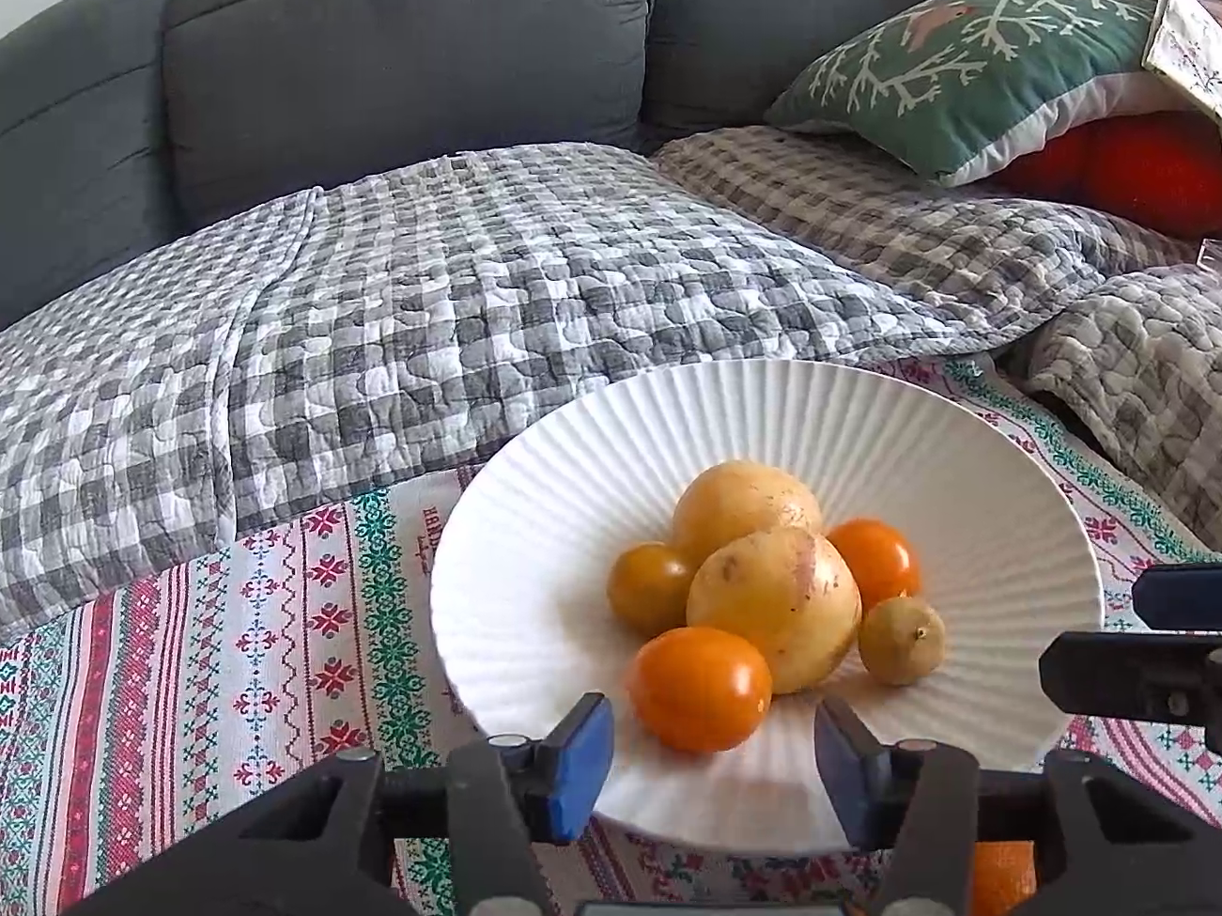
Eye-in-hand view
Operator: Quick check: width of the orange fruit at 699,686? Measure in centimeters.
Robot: 3.5 cm
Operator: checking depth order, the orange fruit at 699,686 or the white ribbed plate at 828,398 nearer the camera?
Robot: the orange fruit
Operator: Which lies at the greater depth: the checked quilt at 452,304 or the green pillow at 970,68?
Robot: the green pillow
